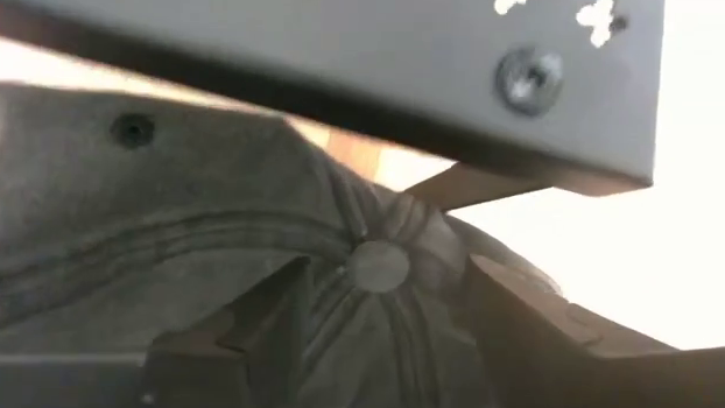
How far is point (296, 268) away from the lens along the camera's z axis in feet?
0.299

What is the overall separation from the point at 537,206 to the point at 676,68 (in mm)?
142

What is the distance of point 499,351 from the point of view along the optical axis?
87 mm

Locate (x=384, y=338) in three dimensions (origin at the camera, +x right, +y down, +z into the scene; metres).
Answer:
(0.007, 0.043, 0.120)

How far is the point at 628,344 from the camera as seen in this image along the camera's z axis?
2.38 inches

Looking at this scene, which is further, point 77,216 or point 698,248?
point 698,248

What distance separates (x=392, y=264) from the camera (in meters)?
0.125

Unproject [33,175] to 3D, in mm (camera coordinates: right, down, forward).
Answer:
(-94, -8, 105)

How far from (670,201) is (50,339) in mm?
300

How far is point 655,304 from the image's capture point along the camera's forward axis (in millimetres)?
216

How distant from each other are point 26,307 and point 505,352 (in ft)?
0.406

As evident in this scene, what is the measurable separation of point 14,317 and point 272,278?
0.075 metres

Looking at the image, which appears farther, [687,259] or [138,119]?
[687,259]

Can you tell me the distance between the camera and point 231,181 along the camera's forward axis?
4.73 inches

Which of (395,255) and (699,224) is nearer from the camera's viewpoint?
(395,255)

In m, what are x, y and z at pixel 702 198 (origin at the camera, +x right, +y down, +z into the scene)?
(0.207, -0.003, 0.233)

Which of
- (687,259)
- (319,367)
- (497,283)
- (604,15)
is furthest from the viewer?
(687,259)

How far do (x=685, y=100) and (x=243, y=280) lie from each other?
0.940 ft

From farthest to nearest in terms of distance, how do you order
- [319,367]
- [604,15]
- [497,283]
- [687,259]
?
[687,259]
[319,367]
[497,283]
[604,15]

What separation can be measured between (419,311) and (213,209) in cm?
7.3

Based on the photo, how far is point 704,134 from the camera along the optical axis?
9.48 inches

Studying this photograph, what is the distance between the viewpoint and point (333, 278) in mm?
121

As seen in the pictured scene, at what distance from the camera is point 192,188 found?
116 millimetres
